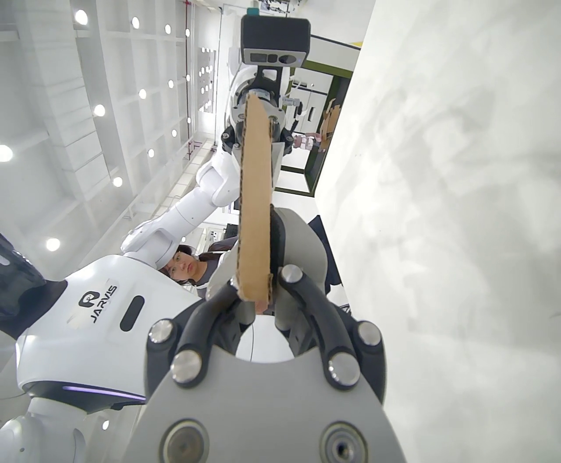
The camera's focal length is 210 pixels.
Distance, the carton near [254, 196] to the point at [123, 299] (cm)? approx. 43 cm
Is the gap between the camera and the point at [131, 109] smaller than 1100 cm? yes
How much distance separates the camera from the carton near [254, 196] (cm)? approx. 9 cm
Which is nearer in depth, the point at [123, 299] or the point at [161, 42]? the point at [123, 299]
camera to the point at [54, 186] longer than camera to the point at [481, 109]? yes
